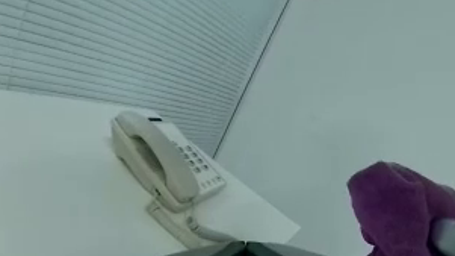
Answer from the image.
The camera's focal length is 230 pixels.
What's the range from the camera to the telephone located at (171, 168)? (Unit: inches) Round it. 14in.
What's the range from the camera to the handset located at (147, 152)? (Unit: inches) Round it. 15in.
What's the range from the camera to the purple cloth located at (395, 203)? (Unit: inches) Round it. 5in.
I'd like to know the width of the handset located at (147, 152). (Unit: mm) 87mm.
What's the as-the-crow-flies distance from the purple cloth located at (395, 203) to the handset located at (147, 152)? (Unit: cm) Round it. 37cm.
